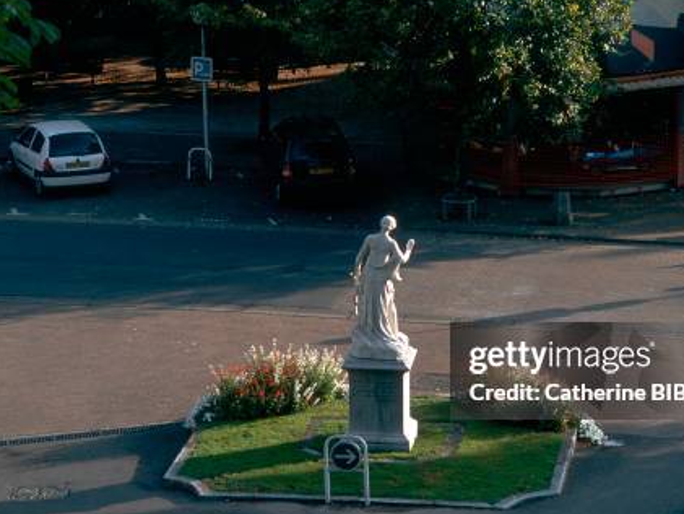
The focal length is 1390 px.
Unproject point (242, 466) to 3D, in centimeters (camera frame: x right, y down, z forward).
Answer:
(-120, 254, 1692)

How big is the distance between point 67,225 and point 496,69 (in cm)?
970

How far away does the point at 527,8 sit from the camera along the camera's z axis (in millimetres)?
27605

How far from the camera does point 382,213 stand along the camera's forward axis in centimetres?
3074

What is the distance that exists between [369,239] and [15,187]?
18426 millimetres

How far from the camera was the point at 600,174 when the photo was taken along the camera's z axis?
32052 mm

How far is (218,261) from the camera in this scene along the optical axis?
26.9m

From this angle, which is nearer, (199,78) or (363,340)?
(363,340)

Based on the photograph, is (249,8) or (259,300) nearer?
(259,300)

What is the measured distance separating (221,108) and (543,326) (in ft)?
72.9

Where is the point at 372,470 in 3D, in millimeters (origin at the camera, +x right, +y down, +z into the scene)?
(368, 2544, 16569)

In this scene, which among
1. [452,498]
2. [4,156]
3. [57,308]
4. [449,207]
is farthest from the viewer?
[4,156]

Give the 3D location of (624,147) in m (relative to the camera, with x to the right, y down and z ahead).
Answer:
(6.53, -2.53, 32.08)

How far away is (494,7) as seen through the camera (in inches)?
1090

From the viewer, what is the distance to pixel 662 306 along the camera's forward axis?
23.4 metres

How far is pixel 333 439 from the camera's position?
16.1 m

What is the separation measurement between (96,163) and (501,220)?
9.33m

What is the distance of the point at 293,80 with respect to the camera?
1811 inches

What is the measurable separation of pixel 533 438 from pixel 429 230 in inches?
465

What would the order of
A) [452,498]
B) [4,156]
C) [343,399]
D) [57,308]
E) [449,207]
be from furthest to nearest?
1. [4,156]
2. [449,207]
3. [57,308]
4. [343,399]
5. [452,498]

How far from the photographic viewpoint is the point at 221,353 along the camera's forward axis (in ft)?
70.5

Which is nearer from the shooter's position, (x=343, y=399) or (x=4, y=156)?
(x=343, y=399)

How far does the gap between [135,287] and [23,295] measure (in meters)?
1.97
